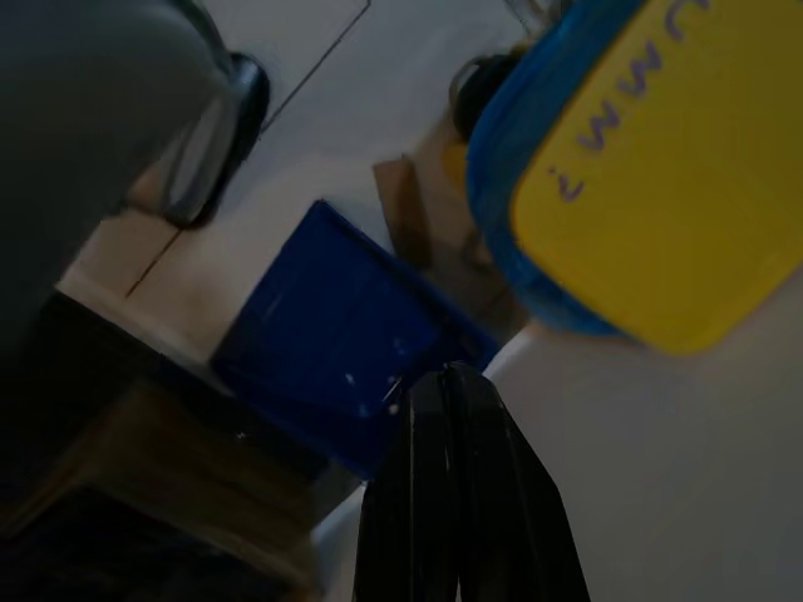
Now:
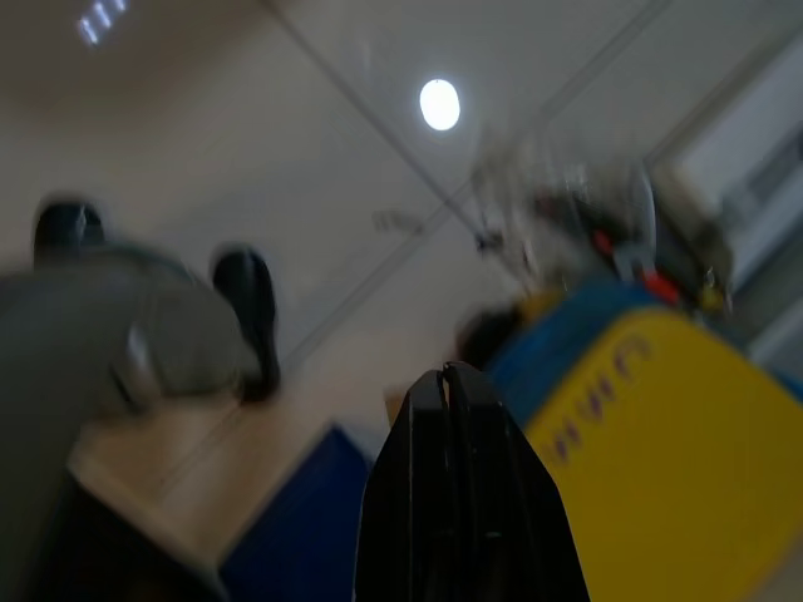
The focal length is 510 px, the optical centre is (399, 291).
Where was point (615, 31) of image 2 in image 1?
out of view
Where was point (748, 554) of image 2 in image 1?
[777, 253]
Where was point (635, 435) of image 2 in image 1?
[679, 116]
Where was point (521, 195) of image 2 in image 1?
out of view
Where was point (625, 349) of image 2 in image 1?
[678, 1]
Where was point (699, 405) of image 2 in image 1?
[753, 76]
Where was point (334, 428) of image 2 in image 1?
[321, 207]
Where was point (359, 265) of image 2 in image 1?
[336, 4]
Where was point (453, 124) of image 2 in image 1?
out of view
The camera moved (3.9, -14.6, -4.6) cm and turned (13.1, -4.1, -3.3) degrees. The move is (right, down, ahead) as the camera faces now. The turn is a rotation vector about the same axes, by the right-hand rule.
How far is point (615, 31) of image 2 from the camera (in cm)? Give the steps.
Match in image 1: out of view, so can't triangulate
Depth ≈ 64.7 cm
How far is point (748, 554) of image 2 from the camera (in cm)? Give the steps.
Match in image 1: (777, 253)
Lens distortion: small
Without the rotation = (777, 253) rotated by (-13.1, 4.1, 3.3) degrees = (841, 396)
Parallax in y = 396 - 554 = -158 px
Pixels from centre = 396 - 291 = 105 px
Depth = (focal length × move down - pixels from centre × move ahead) / parallax = (510 × (-14.6) - 105 × (-4.6)) / (-158) = (-7446 - (-483)) / (-158) = -6963 / (-158) = 44.1 cm
